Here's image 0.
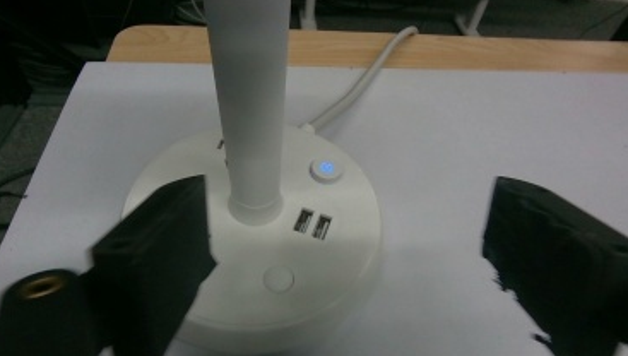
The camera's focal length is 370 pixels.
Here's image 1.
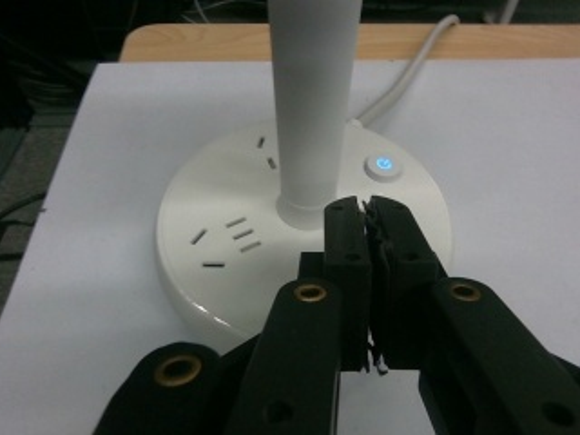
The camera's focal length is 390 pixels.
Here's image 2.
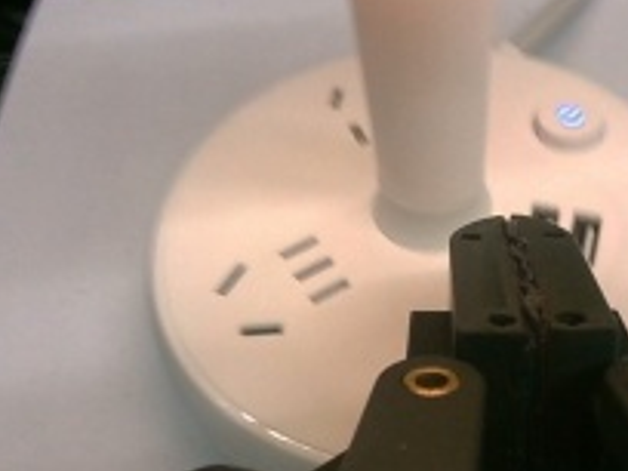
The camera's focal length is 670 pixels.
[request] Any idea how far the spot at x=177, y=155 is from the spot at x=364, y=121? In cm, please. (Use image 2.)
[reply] approximately 7.0 centimetres
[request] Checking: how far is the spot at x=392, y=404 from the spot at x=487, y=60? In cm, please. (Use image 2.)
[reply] approximately 6.4 centimetres
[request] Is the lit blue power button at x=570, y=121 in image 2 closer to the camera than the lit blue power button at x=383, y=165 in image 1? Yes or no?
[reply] yes
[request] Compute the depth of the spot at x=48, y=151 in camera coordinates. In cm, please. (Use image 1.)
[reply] approximately 121.3 centimetres
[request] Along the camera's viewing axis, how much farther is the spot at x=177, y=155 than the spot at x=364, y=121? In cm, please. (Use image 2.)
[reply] approximately 4.8 centimetres
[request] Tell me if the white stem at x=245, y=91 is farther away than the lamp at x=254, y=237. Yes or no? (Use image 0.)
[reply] no
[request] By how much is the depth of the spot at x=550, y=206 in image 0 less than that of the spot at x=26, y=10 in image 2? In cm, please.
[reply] 125.9 centimetres
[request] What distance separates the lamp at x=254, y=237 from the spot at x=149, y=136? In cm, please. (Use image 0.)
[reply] approximately 12.0 centimetres
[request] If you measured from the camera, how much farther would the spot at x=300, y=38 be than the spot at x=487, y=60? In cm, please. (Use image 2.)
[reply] approximately 12.9 centimetres
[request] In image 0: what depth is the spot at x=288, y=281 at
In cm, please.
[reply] approximately 14.8 centimetres
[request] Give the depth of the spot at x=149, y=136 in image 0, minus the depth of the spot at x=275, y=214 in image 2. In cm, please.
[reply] 9.0 centimetres
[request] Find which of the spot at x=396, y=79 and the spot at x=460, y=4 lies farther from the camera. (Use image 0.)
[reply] the spot at x=460, y=4
